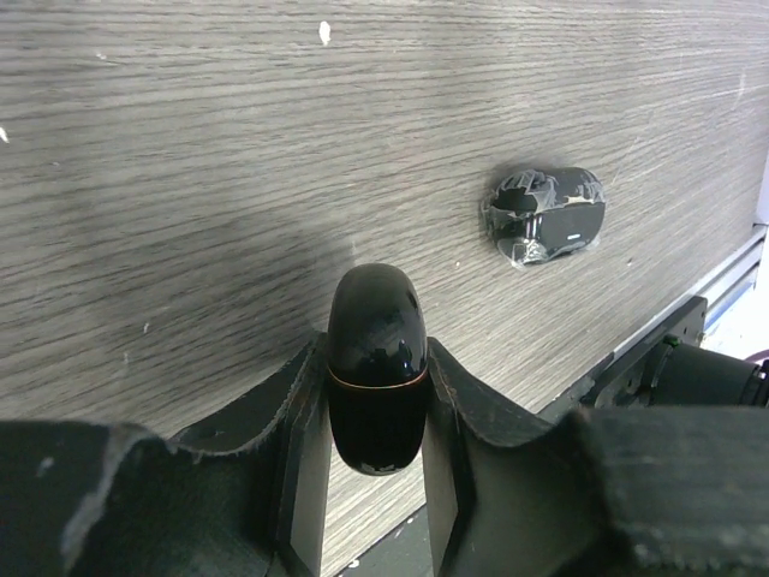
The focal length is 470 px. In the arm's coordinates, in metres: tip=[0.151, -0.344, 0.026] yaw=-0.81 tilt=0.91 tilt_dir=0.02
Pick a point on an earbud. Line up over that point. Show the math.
Earbud: at (377, 379)
Spot straight below the gripper: (348, 337)
Gap right in the image ≈ -0.024 m (measured parallel to the ground, though from here the point appears right of the landing spot)
Gap up in the image ≈ 0.008 m (measured parallel to the ground, though from here the point appears below the landing spot)
Image right, in the arm's axes = (cos(yaw), sin(yaw)) = (cos(-0.81), sin(-0.81)) = (0.689, -0.724)
Image up, in the arm's axes = (-sin(yaw), cos(yaw)) = (0.724, 0.689)
Move = gap right * image right + gap up * image up = -0.024 * (0.689, -0.724) + 0.008 * (0.724, 0.689) = (-0.011, 0.023) m
Goal = tip + move = (0.151, -0.344) + (-0.011, 0.023) = (0.140, -0.321) m
Length of the move = sqrt((-0.011)^2 + 0.023^2) = 0.025 m
Already lined up (within 0.02 m)? 0.025 >= 0.02, so no
